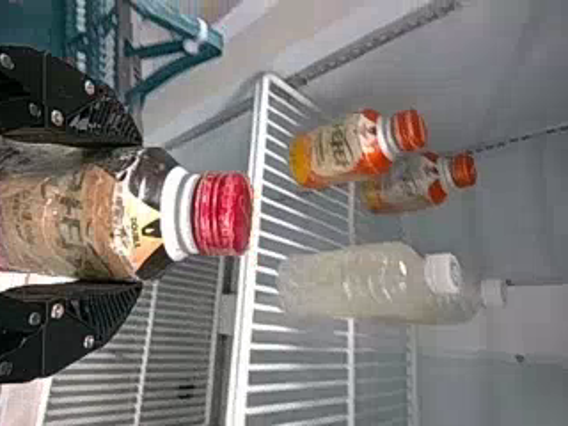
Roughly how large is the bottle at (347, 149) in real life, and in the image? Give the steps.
True span ≈ 13.3 cm
Endpoints: (291, 171), (423, 122)
Span in the image = √((423 - 291)² + (171 - 122)²) = 141 px
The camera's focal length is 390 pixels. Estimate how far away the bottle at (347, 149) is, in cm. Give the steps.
Depth = focal length × true span / span in the image = 390 × 13.3 / 141 = 36.8 cm
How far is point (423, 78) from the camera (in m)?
0.417
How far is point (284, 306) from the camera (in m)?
0.364
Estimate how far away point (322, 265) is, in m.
0.337
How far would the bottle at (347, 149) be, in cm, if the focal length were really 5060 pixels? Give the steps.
Depth = focal length × true span / span in the image = 5060 × 13.3 / 141 = 477.3 cm
